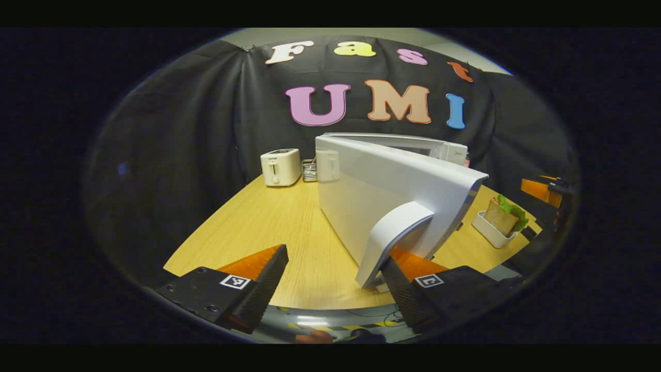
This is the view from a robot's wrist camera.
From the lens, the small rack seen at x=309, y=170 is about seven hundred eight millimetres away.
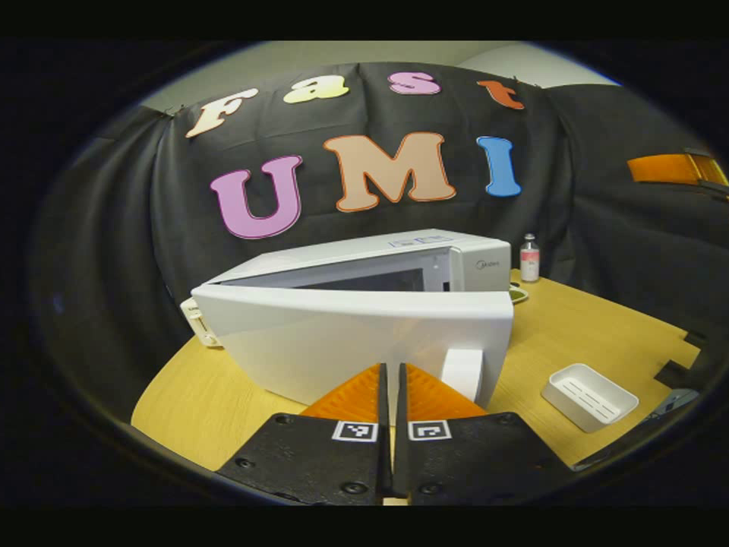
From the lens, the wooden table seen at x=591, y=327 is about three hundred twenty millimetres away.
